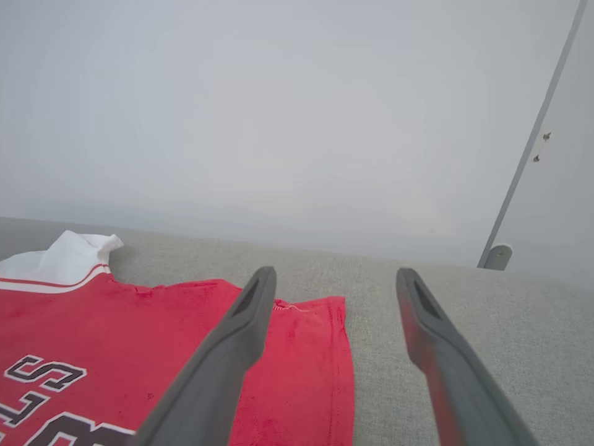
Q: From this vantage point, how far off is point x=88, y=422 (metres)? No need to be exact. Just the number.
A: 0.23
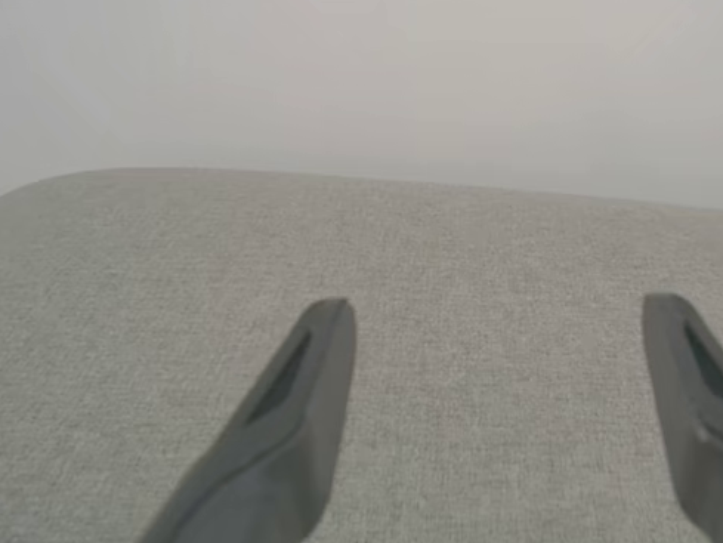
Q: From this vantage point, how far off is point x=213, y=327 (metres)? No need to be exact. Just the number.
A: 0.35
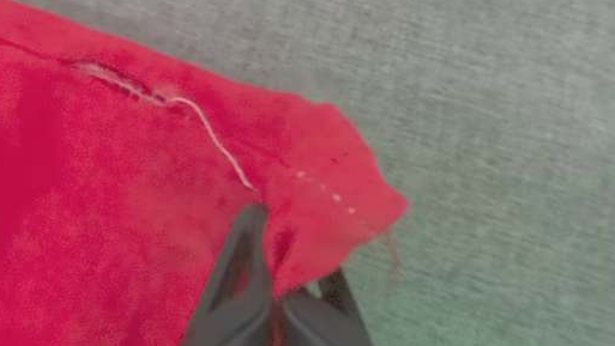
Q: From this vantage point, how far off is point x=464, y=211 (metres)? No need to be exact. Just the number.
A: 0.13
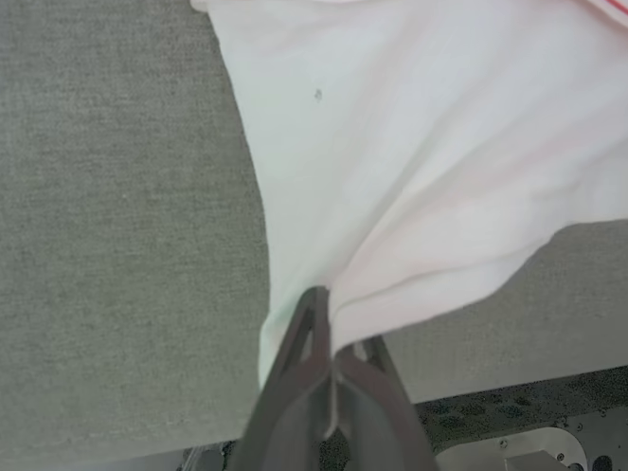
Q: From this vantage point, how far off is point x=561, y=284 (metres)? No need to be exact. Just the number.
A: 0.19
